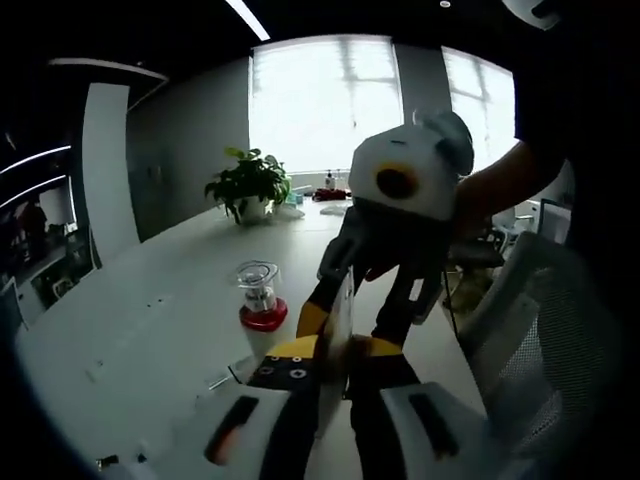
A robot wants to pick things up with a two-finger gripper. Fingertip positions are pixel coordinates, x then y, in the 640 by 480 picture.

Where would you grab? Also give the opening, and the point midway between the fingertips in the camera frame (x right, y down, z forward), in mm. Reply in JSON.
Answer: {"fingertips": [[220, 315], [302, 286]], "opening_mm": 80, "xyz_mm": [-53, 54, 174]}

